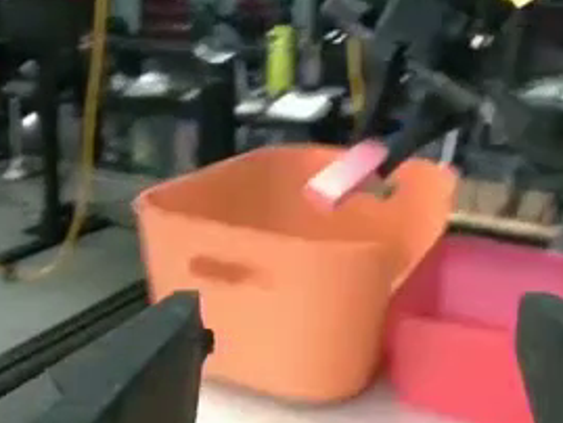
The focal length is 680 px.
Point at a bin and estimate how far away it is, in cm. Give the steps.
Location: (275, 264)
Opposite edges: (140, 244), (398, 287)
Span in the image = √((398 − 140)² + (287 − 244)²) = 262 px
Real span ≈ 17.3 cm
Distance = focal length × real span ÷ span in the image = 680 × 17.3 ÷ 262 = 44.9 cm
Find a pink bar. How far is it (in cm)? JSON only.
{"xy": [350, 174], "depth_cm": 49.4}
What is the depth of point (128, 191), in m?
4.084
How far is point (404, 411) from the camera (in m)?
0.450
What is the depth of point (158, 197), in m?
0.495
